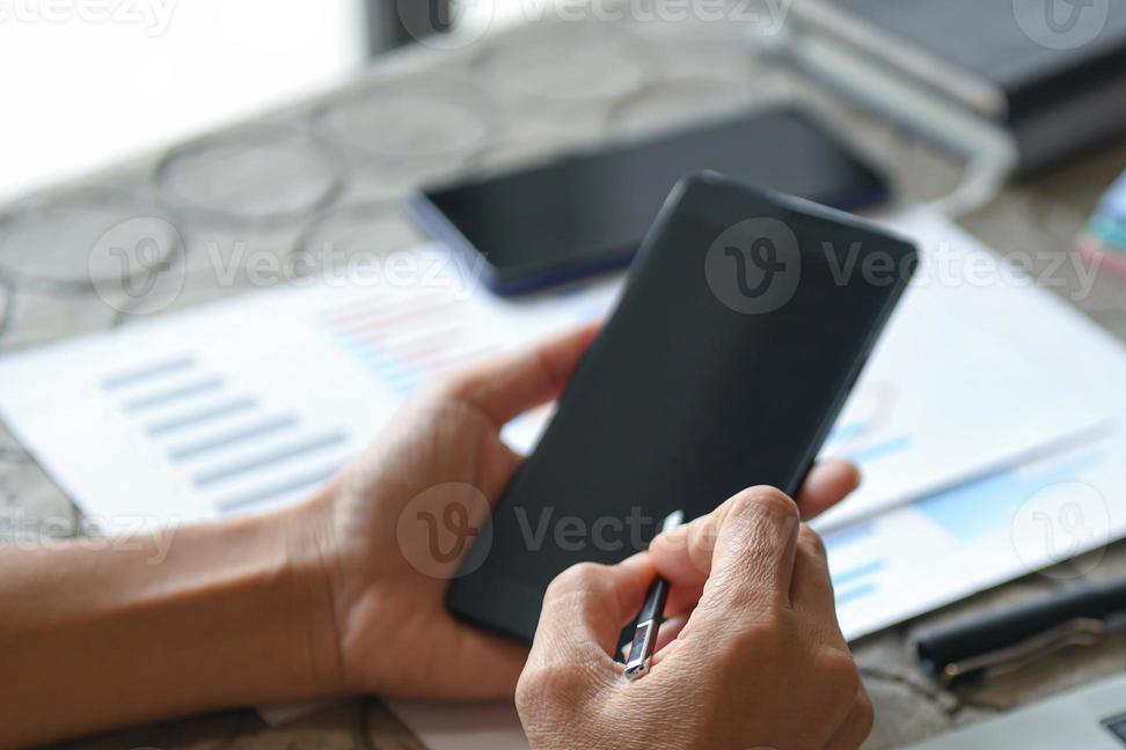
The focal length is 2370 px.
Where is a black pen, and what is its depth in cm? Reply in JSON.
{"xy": [1114, 604], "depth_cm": 59.6}
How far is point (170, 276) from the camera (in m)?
0.70
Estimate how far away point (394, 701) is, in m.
0.56
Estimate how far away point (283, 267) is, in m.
0.71
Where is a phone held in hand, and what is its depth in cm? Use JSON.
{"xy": [691, 384], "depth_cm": 58.3}
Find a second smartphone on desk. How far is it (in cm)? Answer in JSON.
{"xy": [630, 192], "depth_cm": 72.7}
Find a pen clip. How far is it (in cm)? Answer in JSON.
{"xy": [1028, 649], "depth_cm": 58.9}
